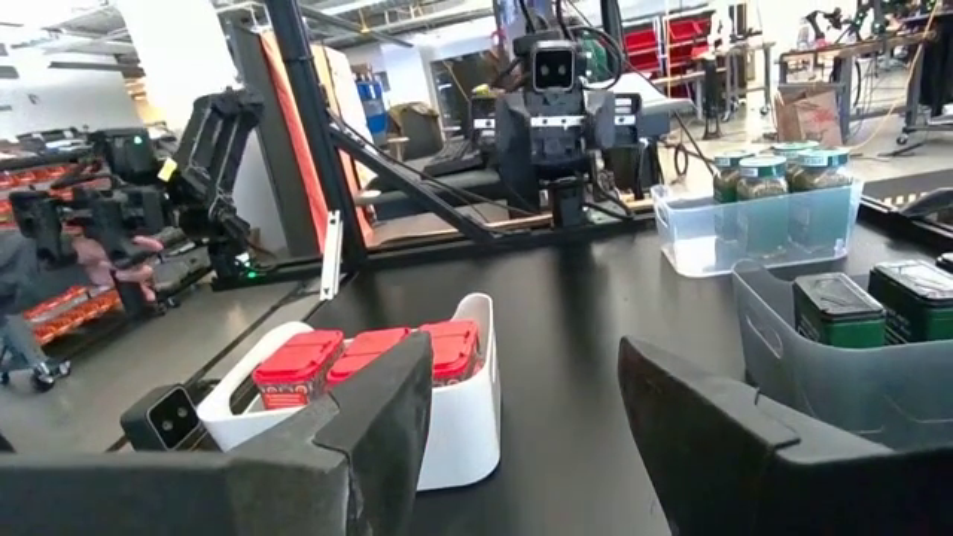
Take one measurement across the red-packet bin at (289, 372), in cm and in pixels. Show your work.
Real size ≈ 7.3 cm
Edges: (262, 402), (342, 333)
Size in pixels = √((342 - 262)² + (402 - 333)²) = 106 px
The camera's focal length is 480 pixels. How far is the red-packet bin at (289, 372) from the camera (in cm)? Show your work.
Distance from the camera = focal length × real size / size in pixels = 480 × 7.3 / 106 = 33.1 cm
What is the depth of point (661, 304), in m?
0.497
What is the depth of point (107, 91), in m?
4.299
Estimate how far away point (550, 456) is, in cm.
32.9
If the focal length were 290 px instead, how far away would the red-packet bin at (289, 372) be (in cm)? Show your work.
Distance from the camera = focal length × real size / size in pixels = 290 × 7.3 / 106 = 20.0 cm
